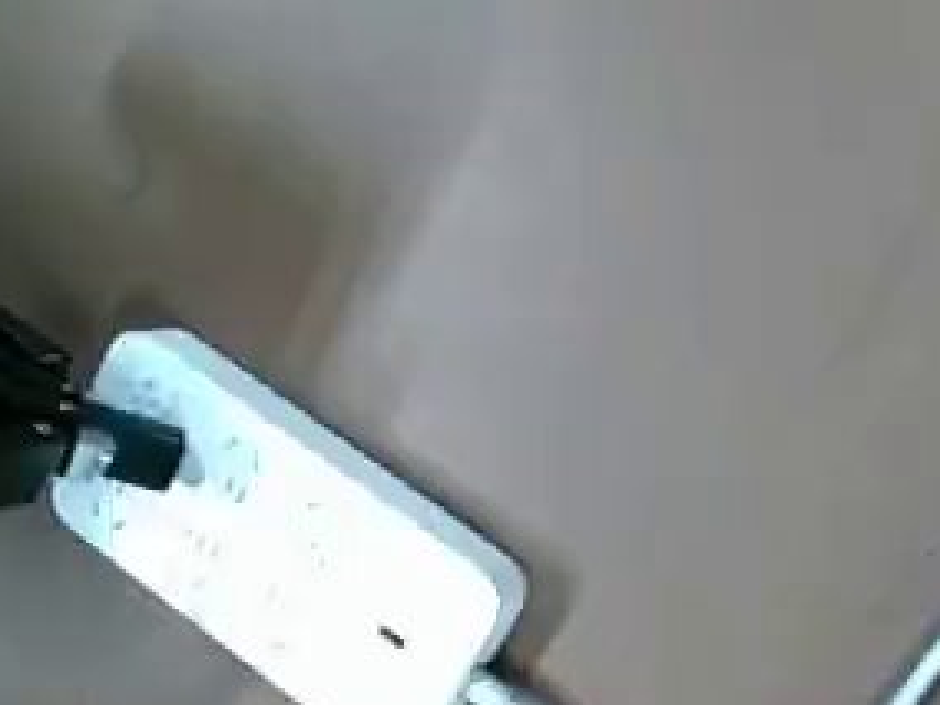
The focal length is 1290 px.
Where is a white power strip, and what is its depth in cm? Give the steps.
Pixel: (342, 580)
Endpoints: (210, 634), (346, 443)
Size in pixels = √((346 - 210)² + (634 - 443)²) = 234 px
True size ≈ 9.2 cm
Depth = focal length × true size / size in pixels = 1290 × 9.2 / 234 = 50.7 cm
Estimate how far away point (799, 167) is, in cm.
41.9
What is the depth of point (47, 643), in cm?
55.0
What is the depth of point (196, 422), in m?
0.475
